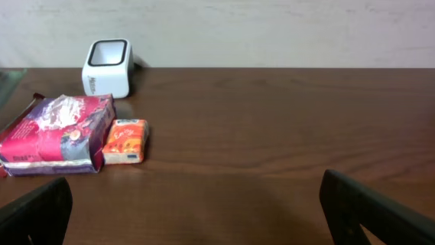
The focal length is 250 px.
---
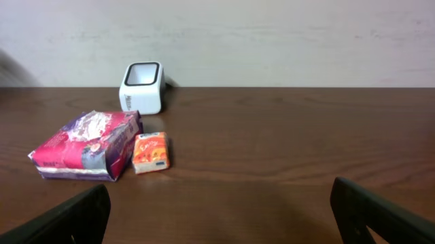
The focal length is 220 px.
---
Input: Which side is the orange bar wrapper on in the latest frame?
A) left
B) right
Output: A
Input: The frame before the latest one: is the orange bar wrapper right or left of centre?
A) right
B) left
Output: B
